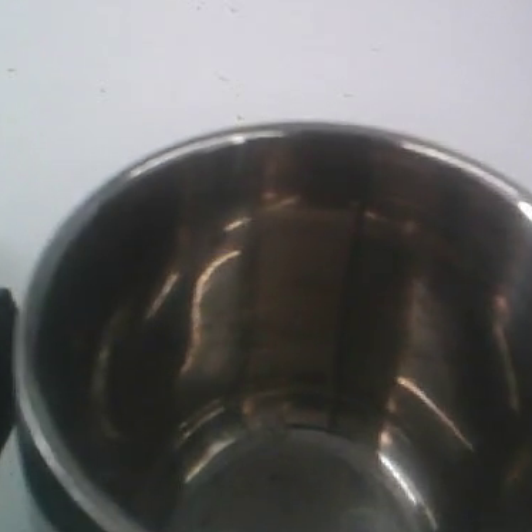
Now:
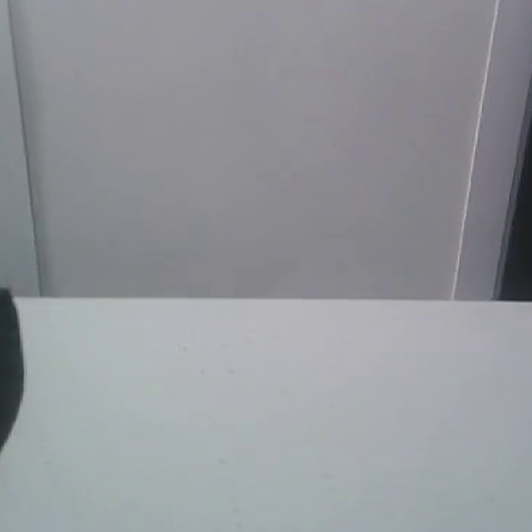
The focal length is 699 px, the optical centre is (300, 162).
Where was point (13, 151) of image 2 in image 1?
out of view
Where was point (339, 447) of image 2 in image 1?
[349, 76]
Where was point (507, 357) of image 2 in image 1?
out of view
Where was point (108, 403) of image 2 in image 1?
[75, 31]
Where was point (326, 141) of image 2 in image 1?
out of view
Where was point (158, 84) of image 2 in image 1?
out of view
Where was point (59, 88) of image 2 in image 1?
out of view
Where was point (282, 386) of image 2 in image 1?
[282, 26]
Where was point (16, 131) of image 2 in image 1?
out of view
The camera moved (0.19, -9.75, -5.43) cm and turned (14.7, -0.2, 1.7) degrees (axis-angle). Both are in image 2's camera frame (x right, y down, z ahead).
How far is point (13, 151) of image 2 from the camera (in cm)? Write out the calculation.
Match in image 1: out of view, so can't triangulate
Estimated depth ~ 71.3 cm
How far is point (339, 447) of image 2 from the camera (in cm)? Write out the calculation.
Match in image 1: (349, 76)
Lens distortion: small
Without the rotation = (349, 76) rotated by (-14.7, 0.2, -1.7) degrees = (352, 255)
Disparity in y = 255 - 447 = -192 px
Pixels from centre = 255 - 162 = 93 px
Depth = (focal length * move down - pixels from centre * move ahead) / disparity = (699 * (-9.75) - 93 * (-5.43)) / (-192) = (-6815.25 - (-504.99)) / (-192) = -6310.26 / (-192) = 32.9 cm
